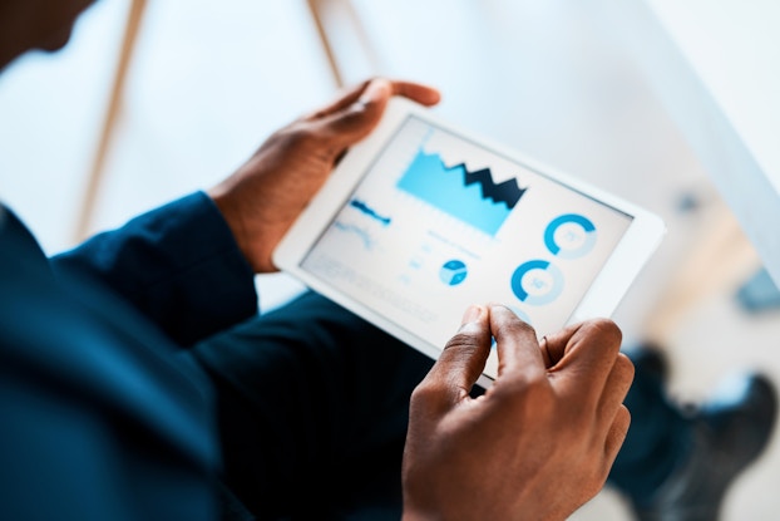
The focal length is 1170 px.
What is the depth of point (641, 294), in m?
0.829
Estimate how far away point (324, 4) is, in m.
0.798
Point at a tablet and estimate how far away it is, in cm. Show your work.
Position in the image: (462, 234)
Opposite edges: (300, 219), (650, 252)
Size in pixels = sqrt((650 - 300)^2 + (252 - 219)^2) = 352 px
True size ≈ 18.5 cm
Depth = focal length * true size / size in pixels = 1170 * 18.5 / 352 = 61.5 cm
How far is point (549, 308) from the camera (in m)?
0.580
